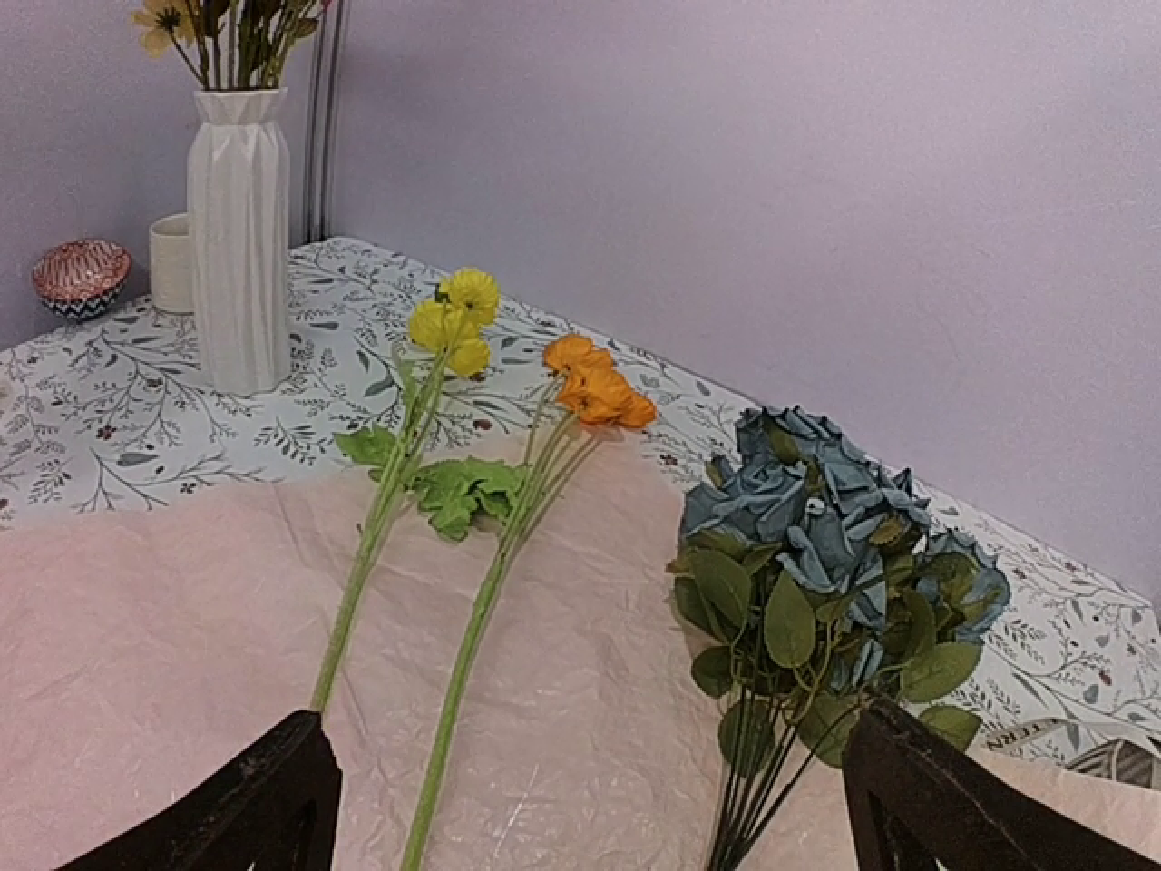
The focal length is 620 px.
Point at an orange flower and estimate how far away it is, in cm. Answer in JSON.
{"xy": [597, 385], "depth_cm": 48.8}
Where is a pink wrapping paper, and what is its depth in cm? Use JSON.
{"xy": [165, 619], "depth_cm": 26.9}
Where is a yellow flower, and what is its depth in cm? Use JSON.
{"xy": [450, 325], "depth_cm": 47.4}
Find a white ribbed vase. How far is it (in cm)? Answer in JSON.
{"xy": [238, 238], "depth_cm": 38.1}
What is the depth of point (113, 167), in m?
0.513
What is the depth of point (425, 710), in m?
0.268
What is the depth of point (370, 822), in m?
0.216
